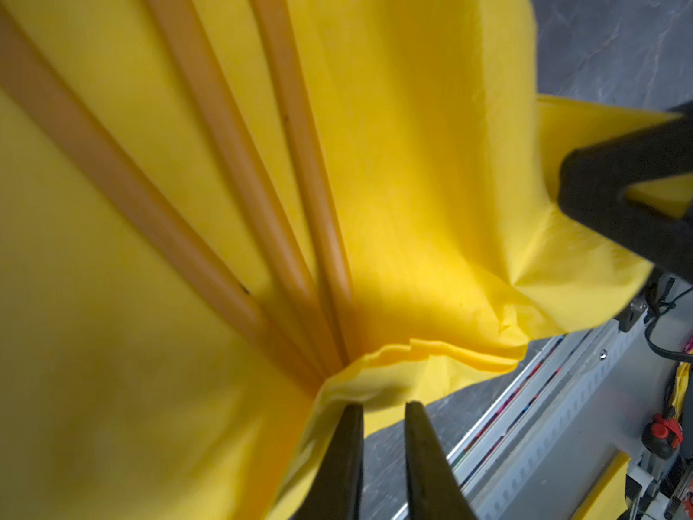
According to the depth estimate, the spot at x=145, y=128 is 7 centimeters from the camera.
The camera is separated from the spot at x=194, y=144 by 7 centimeters.
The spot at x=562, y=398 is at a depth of 23 centimeters.
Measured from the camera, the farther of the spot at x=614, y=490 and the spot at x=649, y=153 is the spot at x=614, y=490.
